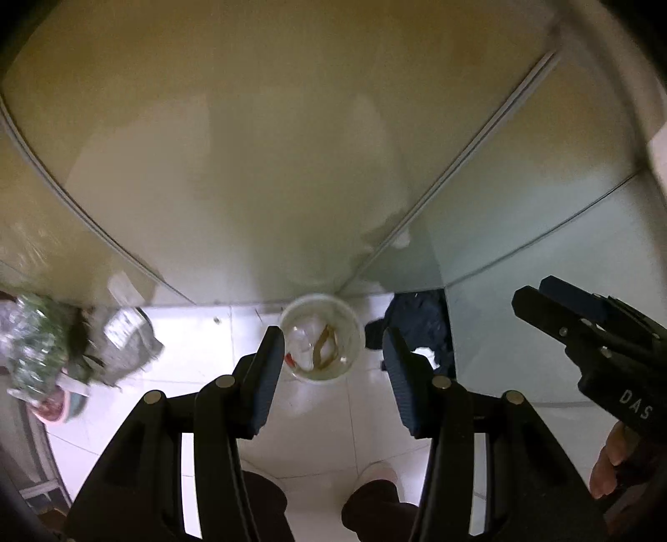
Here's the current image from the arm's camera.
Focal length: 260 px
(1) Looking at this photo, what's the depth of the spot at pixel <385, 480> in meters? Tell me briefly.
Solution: It's about 0.470 meters away.
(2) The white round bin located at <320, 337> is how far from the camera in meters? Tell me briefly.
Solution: Somewhere near 0.571 meters.
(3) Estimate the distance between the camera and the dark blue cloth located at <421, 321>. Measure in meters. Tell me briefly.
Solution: 0.684 meters.
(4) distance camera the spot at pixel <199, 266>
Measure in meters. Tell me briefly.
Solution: The depth is 0.384 meters.
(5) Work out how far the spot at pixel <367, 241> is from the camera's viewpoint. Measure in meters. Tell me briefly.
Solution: Close to 0.371 meters.
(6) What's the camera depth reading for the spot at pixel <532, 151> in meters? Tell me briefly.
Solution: About 0.180 meters.
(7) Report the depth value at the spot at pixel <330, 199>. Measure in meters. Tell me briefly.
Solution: It's 0.254 meters away.
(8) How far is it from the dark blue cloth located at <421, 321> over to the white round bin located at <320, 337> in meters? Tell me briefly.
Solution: 0.301 meters or so.
